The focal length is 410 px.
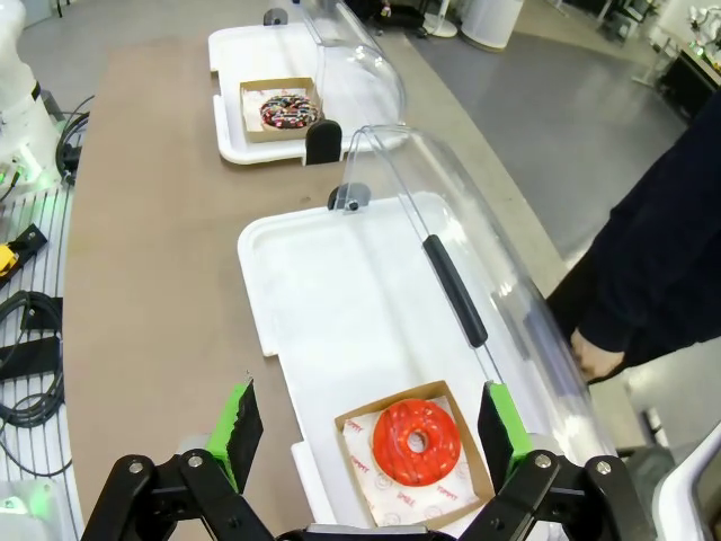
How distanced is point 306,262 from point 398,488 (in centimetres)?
28.9

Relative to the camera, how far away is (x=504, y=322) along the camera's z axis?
31.3 centimetres

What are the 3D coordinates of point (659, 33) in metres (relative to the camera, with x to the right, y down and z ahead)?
(4.274, -3.530, 3.877)

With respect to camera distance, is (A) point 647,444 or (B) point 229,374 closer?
(B) point 229,374

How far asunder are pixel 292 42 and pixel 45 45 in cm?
295.5

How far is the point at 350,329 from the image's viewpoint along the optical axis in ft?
1.564

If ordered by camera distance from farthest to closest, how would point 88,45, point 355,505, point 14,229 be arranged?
point 88,45 > point 14,229 > point 355,505

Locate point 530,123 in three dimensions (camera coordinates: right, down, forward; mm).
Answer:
(1096, -1015, 2355)

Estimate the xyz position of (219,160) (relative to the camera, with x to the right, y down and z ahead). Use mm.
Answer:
(-218, -183, 582)

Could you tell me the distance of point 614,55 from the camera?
3644 mm

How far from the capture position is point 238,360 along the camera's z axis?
0.440 metres

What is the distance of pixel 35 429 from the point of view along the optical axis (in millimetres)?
455

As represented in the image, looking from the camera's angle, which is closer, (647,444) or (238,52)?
(238,52)

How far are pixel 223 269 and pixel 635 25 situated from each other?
22.313 feet

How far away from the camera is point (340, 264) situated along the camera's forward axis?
0.517 metres

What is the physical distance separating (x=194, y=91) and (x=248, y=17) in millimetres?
2370

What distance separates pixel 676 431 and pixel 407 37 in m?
3.025

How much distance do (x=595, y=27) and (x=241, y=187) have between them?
586.8 cm

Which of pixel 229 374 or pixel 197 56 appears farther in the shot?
pixel 197 56

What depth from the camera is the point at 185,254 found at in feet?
1.621

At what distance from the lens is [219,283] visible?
1.582 feet

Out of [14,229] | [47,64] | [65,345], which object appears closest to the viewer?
[65,345]

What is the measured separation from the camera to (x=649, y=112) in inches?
119.15
